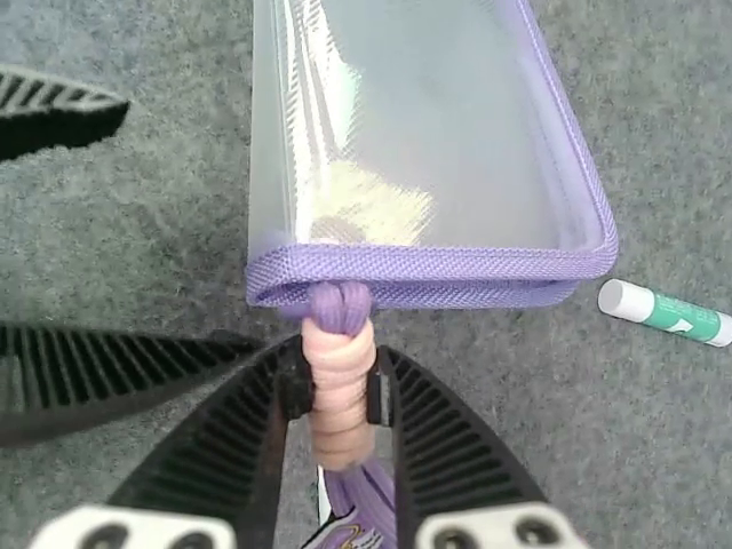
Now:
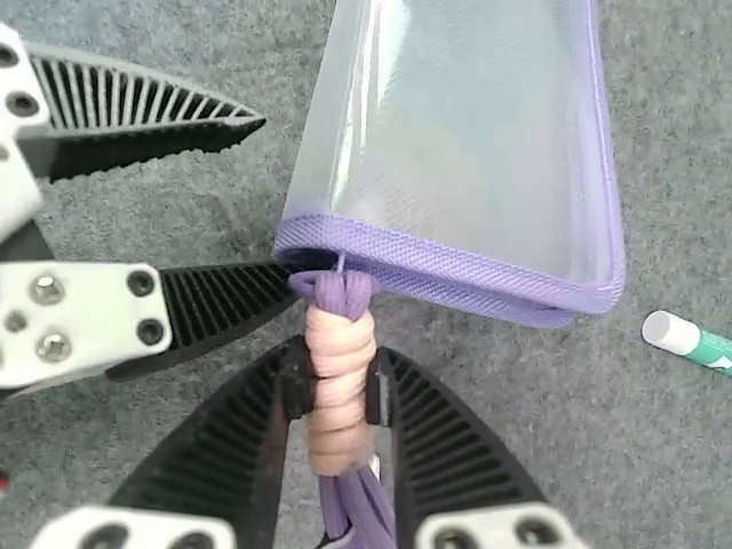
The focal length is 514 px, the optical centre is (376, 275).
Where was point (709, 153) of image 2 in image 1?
[648, 117]
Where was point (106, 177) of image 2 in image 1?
[26, 195]
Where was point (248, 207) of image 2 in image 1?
[177, 212]
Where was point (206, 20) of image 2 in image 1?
[113, 26]
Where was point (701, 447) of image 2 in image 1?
[672, 414]
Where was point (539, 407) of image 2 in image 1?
[500, 389]
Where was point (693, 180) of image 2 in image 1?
[634, 145]
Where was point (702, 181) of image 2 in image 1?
[644, 145]
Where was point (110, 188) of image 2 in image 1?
[30, 205]
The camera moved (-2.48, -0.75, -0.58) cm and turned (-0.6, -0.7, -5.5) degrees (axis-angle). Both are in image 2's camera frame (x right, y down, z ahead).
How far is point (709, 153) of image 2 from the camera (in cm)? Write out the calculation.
Match in image 1: (648, 117)
Lens distortion: small
Without the rotation = (648, 117) rotated by (0.6, 0.7, 5.5) degrees = (671, 137)
Parallax in x = 671 - 709 = -38 px
Pixels from centre = 671 - 376 = 295 px
Depth = (focal length * move right - pixels from centre * move ahead) / parallax = (514 * (-2.48) - 295 * (-0.58)) / (-38) = (-1274.72 - (-171.1)) / (-38) = -1103.62 / (-38) = 29.0 cm
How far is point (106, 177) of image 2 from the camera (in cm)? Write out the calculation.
Match in image 1: (26, 195)
Lens distortion: small
Without the rotation = (26, 195) rotated by (0.6, 0.7, 5.5) degrees = (44, 157)
Parallax in x = 44 - 106 = -62 px
Pixels from centre = 44 - 376 = -332 px
Depth = (focal length * move right - pixels from centre * move ahead) / parallax = (514 * (-2.48) - (-332) * (-0.58)) / (-62) = (-1274.72 - 192.56) / (-62) = -1467.28 / (-62) = 23.7 cm
